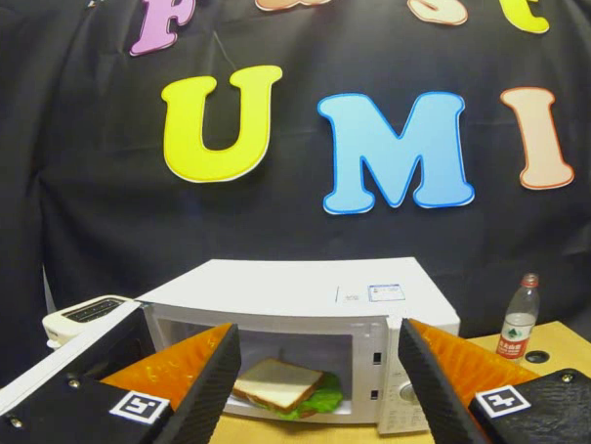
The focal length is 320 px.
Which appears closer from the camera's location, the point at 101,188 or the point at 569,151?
the point at 569,151

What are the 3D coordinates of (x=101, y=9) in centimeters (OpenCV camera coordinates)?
(-75.1, -86.2, 73.4)

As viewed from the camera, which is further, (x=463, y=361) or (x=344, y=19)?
(x=344, y=19)

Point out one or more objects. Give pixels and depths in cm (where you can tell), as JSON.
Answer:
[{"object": "plastic bottle", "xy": [518, 321], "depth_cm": 41.0}, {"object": "microwave", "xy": [313, 293]}]

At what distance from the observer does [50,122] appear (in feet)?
2.50

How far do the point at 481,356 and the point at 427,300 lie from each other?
0.26m

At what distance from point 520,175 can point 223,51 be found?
0.81 m

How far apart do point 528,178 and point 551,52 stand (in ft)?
1.49

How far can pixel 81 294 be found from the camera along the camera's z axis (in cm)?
77.2

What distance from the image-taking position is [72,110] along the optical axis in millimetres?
749

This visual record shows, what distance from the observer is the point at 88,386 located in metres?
0.07

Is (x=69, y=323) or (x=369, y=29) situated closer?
(x=69, y=323)

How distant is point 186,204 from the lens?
0.70 metres

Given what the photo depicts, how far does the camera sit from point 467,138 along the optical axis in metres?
0.60

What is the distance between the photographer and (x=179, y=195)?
705mm

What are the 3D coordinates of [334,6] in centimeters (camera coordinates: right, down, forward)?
(9.4, -63.7, 63.7)

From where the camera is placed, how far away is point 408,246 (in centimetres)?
62.8

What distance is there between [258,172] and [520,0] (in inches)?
39.00
